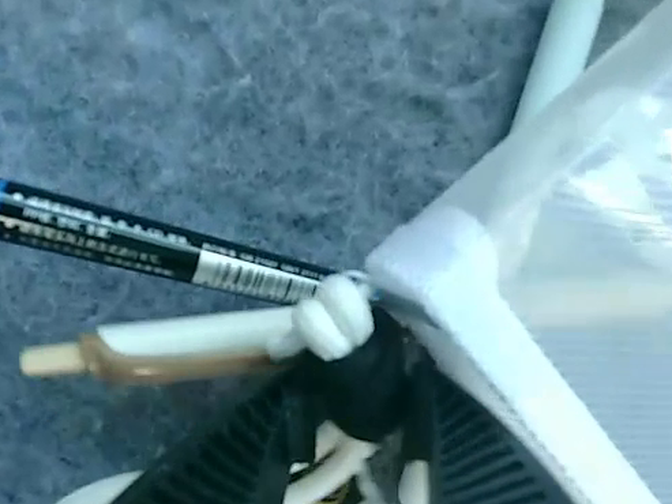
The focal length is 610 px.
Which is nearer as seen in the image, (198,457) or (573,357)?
(198,457)

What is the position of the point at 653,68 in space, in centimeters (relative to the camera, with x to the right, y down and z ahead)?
(7.9, -4.6, 15.2)

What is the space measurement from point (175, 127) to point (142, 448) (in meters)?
0.077

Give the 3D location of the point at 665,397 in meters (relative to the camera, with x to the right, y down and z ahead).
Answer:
(0.080, 0.035, 0.146)

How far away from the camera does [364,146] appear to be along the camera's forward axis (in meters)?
0.152

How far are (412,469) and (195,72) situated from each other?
0.354 feet

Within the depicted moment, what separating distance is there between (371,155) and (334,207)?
16mm

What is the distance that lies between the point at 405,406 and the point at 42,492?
0.089 m

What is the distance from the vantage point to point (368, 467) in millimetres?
142

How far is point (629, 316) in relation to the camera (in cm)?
14.7

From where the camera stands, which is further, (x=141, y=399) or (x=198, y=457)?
(x=141, y=399)

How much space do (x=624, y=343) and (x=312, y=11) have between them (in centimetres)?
11.3

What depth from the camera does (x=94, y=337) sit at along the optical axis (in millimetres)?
117

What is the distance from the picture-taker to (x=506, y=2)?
0.514 feet

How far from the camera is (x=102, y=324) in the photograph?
14.8cm

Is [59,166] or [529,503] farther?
[59,166]

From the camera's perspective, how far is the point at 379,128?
0.153m

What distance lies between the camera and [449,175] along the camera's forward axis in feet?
0.497

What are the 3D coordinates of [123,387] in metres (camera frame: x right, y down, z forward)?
(-0.050, 0.032, 0.146)

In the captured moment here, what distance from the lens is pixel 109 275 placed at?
14.9cm

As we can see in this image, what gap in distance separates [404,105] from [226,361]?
0.256 feet
